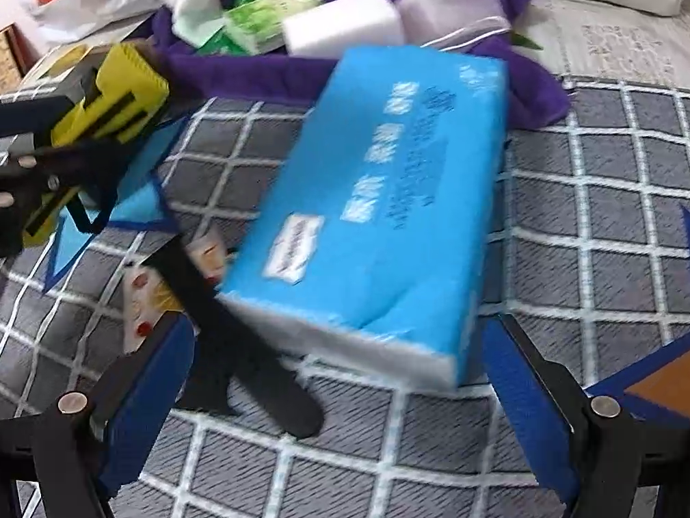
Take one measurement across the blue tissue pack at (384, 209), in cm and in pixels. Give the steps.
True size ≈ 8.7 cm
Edges: (269, 189), (488, 228)
Size in the image = √((488 - 269)² + (228 - 189)²) = 222 px
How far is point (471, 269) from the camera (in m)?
0.136
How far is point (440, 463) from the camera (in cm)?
14.1
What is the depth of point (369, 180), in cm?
15.9
